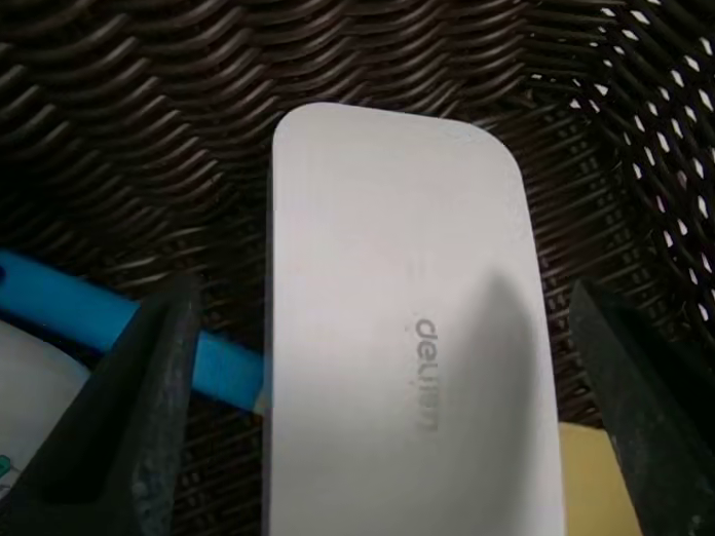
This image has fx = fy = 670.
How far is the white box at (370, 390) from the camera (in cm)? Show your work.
Actual size ≈ 5.7 cm
Edge pixels: (271, 390), (554, 390)
Size in pixels = 554 - 271 = 283 px
Distance from the camera = focal length · actual size / size in pixels = 670 · 5.7 / 283 = 13.5 cm
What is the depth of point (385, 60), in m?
0.155
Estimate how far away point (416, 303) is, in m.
0.135
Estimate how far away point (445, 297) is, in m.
0.136
